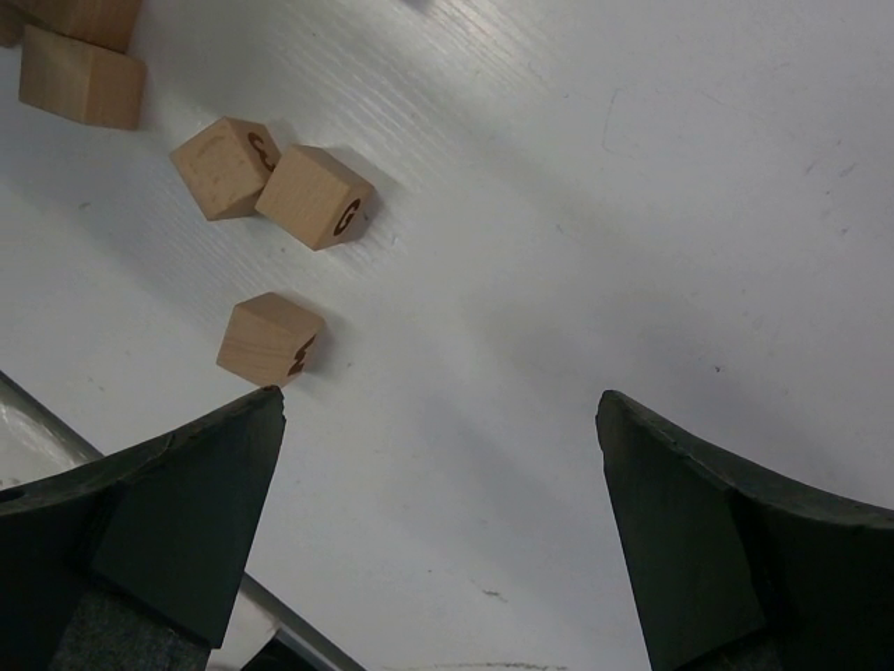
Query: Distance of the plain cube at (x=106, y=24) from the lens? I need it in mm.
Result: roughly 218 mm
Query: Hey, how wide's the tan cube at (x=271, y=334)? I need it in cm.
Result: roughly 3.6 cm
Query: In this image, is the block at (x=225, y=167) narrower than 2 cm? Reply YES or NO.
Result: NO
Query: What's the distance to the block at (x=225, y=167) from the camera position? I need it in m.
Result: roughly 0.210 m
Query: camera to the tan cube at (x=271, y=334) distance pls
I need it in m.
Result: roughly 0.226 m
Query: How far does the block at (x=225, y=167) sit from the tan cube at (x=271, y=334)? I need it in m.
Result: roughly 0.068 m
